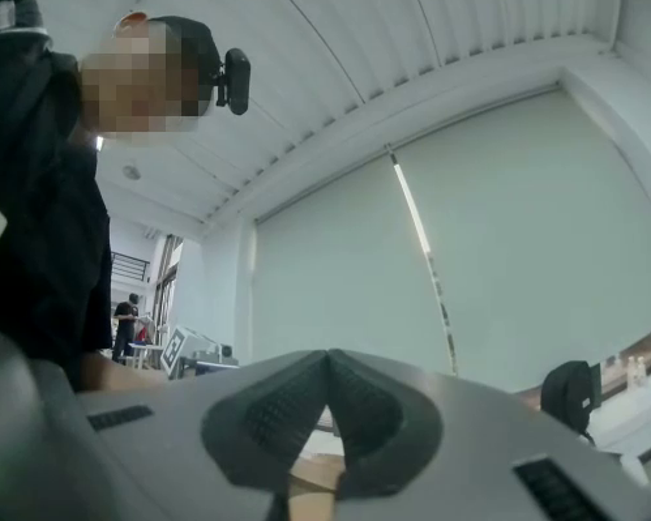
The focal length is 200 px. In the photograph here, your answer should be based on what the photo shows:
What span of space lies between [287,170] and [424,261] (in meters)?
1.48

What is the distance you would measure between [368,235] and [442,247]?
1.755 ft

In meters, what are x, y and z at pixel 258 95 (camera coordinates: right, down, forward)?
(-0.540, -1.310, 1.248)

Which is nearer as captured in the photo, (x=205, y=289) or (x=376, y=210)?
(x=376, y=210)

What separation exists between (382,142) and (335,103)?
531mm

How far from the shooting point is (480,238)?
1.00m

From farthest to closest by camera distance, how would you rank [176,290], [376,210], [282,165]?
[176,290] → [282,165] → [376,210]

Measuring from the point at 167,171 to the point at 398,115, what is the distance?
240.5cm

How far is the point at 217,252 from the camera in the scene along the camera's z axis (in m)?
2.42

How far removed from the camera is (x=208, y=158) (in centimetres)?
173.0

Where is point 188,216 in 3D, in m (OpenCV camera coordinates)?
(-2.046, -0.646, 2.561)

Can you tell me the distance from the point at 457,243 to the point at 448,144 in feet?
2.70

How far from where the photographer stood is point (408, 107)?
3.988 feet

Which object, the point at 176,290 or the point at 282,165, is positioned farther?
the point at 176,290

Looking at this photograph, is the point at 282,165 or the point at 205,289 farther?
the point at 205,289

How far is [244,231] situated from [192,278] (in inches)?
54.67

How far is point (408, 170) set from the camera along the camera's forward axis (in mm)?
1385

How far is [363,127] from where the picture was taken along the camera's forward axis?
1.41 m

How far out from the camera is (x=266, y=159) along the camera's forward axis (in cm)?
190.3

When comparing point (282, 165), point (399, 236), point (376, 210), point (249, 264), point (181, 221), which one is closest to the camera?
point (399, 236)

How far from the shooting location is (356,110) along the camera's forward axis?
1.46 meters

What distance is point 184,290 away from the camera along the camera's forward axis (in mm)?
2864

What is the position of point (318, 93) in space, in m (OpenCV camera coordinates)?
(-0.058, -1.355, 1.301)
